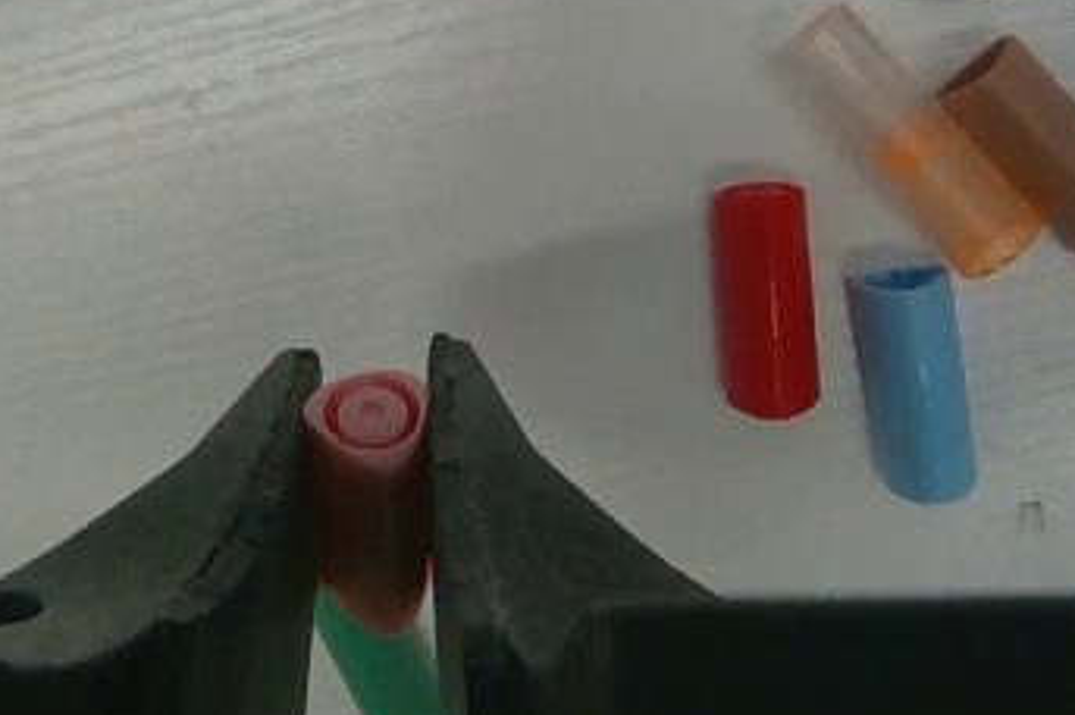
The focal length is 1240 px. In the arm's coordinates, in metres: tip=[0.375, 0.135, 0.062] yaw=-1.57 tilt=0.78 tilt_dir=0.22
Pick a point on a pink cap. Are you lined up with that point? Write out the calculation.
Pink cap: pixel (368, 418)
Going straight down, the gripper lands at: (435, 319)
Gap right in the picture: about 0.007 m (as if seen from straight overhead; perspective puts the point's pixel left of the landing spot)
Gap up in the picture: about 0.003 m
Picture right, in the arm's axes = (cos(yaw), sin(yaw)) = (cos(-1.57), sin(-1.57)) = (0.001, -1.000)
Picture up, in the arm's axes = (-sin(yaw), cos(yaw)) = (1.000, 0.001)
Move = gap right * picture right + gap up * picture up = 0.007 * (0.001, -1.000) + 0.003 * (1.000, 0.001) = (0.003, -0.007) m
Goal = tip + move = (0.375, 0.135) + (0.003, -0.007) = (0.378, 0.128) m
Distance to move = sqrt(0.003^2 + (-0.007)^2) = 0.008 m
Lined up (within 0.02 m)? 0.008 < 0.02, so yes
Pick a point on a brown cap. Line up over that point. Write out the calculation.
Brown cap: pixel (1001, 98)
Going straight down, the gripper lands at: (435, 319)
Gap right in the picture: about 0.075 m
Gap up in the picture: about 0.032 m
Picture right, in the arm's axes = (cos(yaw), sin(yaw)) = (cos(-1.57), sin(-1.57)) = (0.001, -1.000)
Picture up, in the arm's axes = (-sin(yaw), cos(yaw)) = (1.000, 0.001)
Move = gap right * picture right + gap up * picture up = 0.075 * (0.001, -1.000) + 0.032 * (1.000, 0.001) = (0.032, -0.075) m
Goal = tip + move = (0.375, 0.135) + (0.032, -0.075) = (0.407, 0.060) m
Distance to move = sqrt(0.032^2 + (-0.075)^2) = 0.082 m
Lined up before the move (within 0.02 m)? 0.082 >= 0.02, so no
